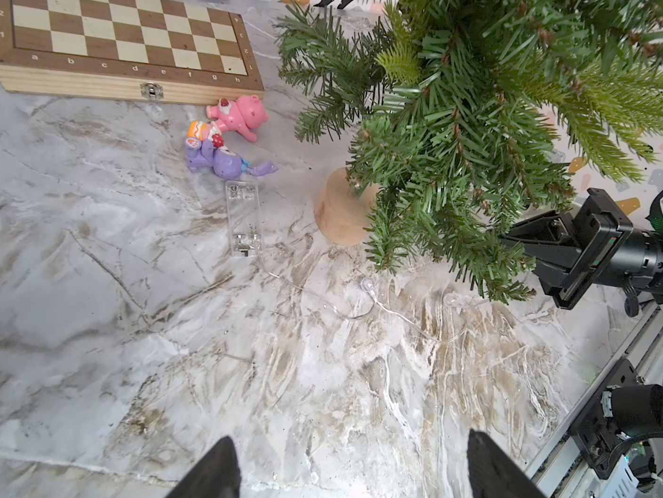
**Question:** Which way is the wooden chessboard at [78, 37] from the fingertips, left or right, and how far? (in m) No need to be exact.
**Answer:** 0.27 m left

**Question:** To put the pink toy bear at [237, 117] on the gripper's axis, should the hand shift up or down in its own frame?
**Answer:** Up

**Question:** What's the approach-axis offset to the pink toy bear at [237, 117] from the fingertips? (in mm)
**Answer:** 338 mm

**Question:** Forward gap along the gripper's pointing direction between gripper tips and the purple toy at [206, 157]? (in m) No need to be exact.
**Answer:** 0.28 m

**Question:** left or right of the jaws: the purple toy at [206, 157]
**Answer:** Left

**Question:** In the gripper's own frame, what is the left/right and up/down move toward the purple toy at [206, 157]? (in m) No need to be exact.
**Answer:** 0.15 m left and 0.04 m up

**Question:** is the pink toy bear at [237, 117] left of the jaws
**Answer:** Yep

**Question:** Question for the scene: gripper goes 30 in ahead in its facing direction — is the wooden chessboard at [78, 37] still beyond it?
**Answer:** Nope

